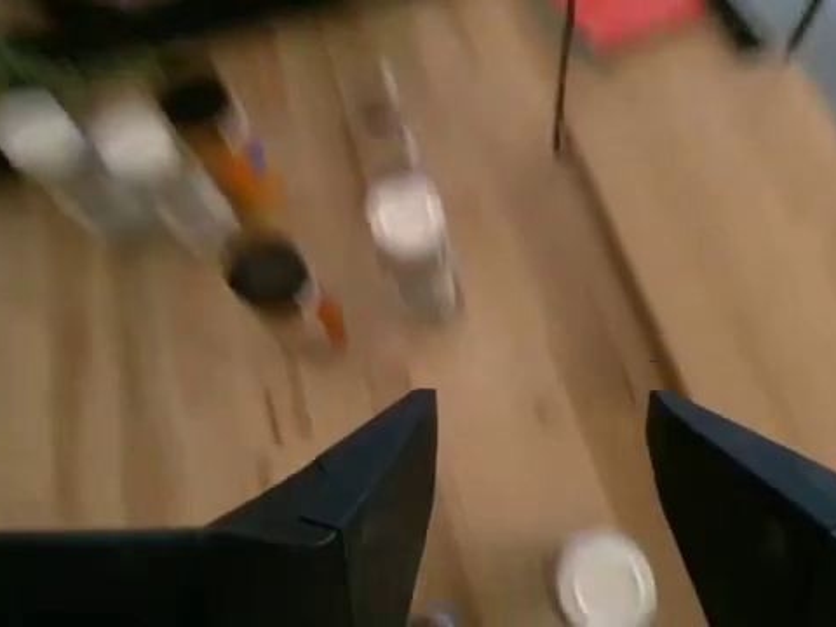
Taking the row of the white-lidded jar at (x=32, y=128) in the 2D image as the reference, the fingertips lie below it.
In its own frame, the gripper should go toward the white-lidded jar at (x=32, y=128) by 30.3 centimeters left and 4.3 centimeters up.
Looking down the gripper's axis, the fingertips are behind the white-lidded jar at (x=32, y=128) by 27.7 centimeters.
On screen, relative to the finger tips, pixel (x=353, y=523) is lower.
